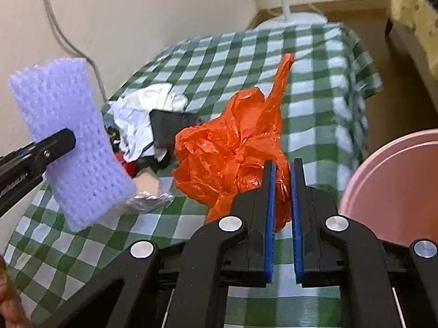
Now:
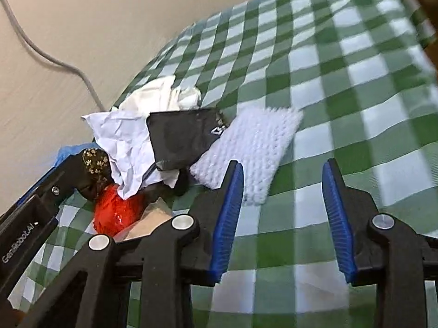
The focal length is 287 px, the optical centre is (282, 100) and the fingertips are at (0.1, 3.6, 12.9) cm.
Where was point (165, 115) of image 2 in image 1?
[162, 113]
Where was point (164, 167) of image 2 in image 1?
[158, 146]
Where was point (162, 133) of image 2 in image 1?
[159, 124]
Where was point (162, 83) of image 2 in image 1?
[161, 88]
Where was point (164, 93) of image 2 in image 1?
[162, 96]
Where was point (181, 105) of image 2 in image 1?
[173, 107]
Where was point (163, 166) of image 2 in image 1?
[157, 145]
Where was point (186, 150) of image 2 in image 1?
[172, 138]
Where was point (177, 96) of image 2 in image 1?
[171, 100]
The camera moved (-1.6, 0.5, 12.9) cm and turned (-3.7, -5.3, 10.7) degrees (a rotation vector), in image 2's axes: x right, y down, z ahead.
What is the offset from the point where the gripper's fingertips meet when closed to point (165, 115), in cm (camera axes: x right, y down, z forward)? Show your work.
Match in image 1: (162, 113)
Lens distortion: too large to triangulate
Depth by eye ≈ 25.5 cm
Right of the camera ≈ -11.0 cm
Down from the camera ≈ 1.4 cm
From the fingertips = (right, down, depth) − fingertips = (-11.0, 1.4, 25.5) − (0.1, 3.6, 12.9) = (-11.1, -2.2, 12.6) cm
If I closed now, would that point be between the fingertips? no
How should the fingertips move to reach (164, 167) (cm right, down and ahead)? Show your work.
Match in image 1: (158, 146)
Lens distortion: too large to triangulate
Depth by eye ≈ 21.0 cm
Right of the camera ≈ -9.3 cm
Down from the camera ≈ 5.4 cm
From the fingertips = (right, down, depth) − fingertips = (-9.3, 5.4, 21.0) − (0.1, 3.6, 12.9) = (-9.4, 1.8, 8.1) cm
If I closed now, would that point be between the fingertips? no
